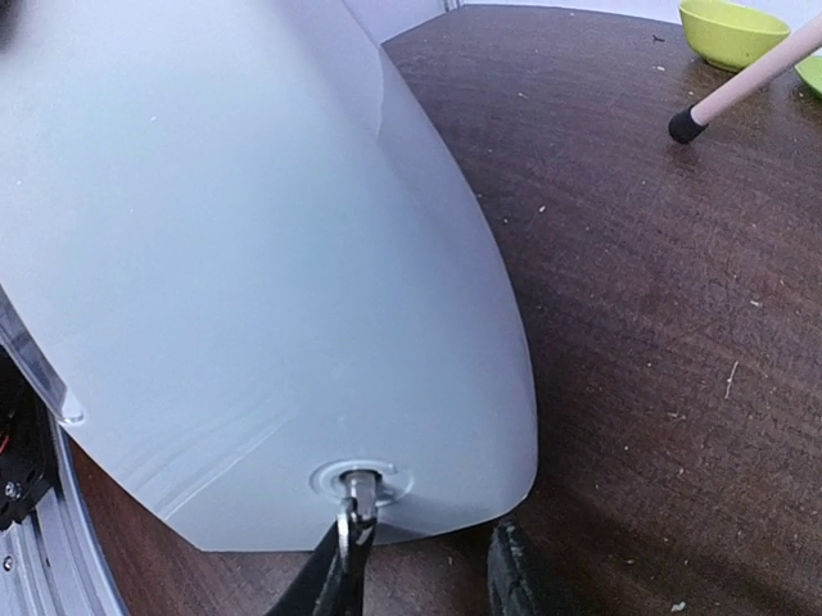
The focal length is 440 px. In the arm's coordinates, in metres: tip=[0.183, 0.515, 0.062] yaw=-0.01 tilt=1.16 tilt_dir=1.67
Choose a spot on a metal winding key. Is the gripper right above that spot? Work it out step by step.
Metal winding key: at (356, 488)
Where the gripper would land: (424, 538)
Error right in the picture: about -0.006 m
Error up in the picture: about 0.004 m
Picture right, in the arm's axes = (cos(yaw), sin(yaw)) = (cos(-0.01), sin(-0.01)) = (1.000, -0.010)
Picture up, in the arm's axes = (-sin(yaw), cos(yaw)) = (0.010, 1.000)
Move = error right * picture right + error up * picture up = -0.006 * (1.000, -0.010) + 0.004 * (0.010, 1.000) = (-0.006, 0.004) m
Target = tip + move = (0.183, 0.515) + (-0.006, 0.004) = (0.177, 0.519) m
Length of the move = sqrt((-0.006)^2 + 0.004^2) = 0.007 m
Lined up (within 0.02 m)? 0.007 < 0.02, so yes
